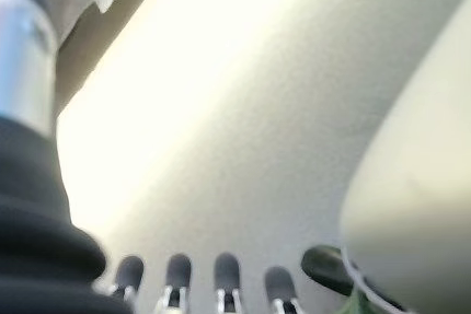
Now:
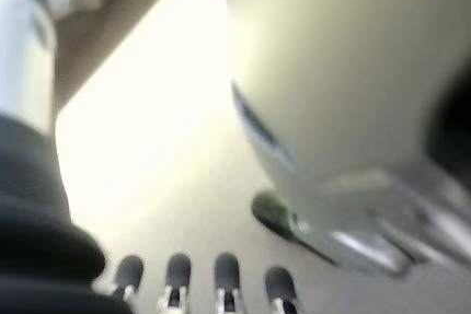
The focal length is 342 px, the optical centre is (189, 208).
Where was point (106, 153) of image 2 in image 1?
[70, 184]
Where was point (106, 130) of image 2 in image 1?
[70, 166]
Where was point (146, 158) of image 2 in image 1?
[101, 182]
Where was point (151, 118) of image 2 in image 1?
[103, 151]
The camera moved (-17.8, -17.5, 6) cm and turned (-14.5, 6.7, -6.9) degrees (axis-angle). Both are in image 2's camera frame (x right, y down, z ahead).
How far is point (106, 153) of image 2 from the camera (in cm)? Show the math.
Same point in image 1: (70, 184)
Lens distortion: small
Without the rotation = (70, 184) rotated by (14.5, -6.7, 6.9) degrees = (24, 71)
Shift in x = 24 - 106 = -82 px
Pixels from centre = 24 - 189 = -165 px
Depth = (focal length · move right - pixels from centre · move ahead) / shift = (342 · (-17.8) - (-165) · 6) / (-82) = (-6087.6 - (-990)) / (-82) = -5097.6 / (-82) = 62.2 cm
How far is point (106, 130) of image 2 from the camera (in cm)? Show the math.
Same point in image 1: (70, 166)
Lens distortion: small
Without the rotation = (70, 166) rotated by (14.5, -6.7, 6.9) degrees = (24, 50)
Shift in x = 24 - 106 = -82 px
Pixels from centre = 24 - 189 = -165 px
Depth = (focal length · move right - pixels from centre · move ahead) / shift = (342 · (-17.8) - (-165) · 6) / (-82) = (-6087.6 - (-990)) / (-82) = -5097.6 / (-82) = 62.2 cm
